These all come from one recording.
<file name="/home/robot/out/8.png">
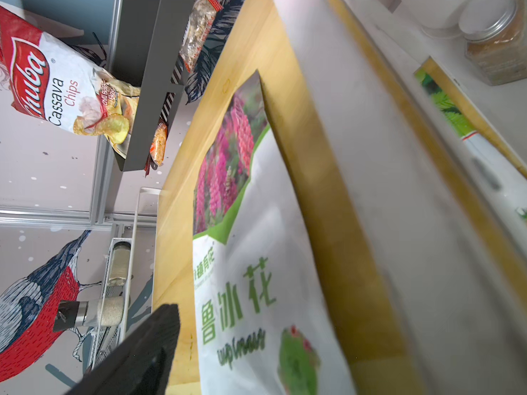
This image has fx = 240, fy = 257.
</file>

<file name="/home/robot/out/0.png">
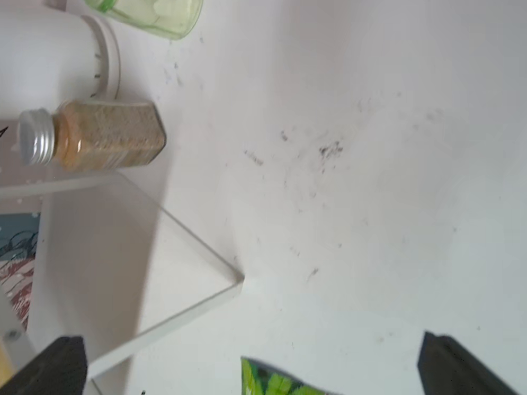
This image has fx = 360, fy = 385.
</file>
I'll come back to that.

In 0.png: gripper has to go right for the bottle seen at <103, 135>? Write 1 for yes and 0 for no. 0
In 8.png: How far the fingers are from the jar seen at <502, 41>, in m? That's about 0.325 m.
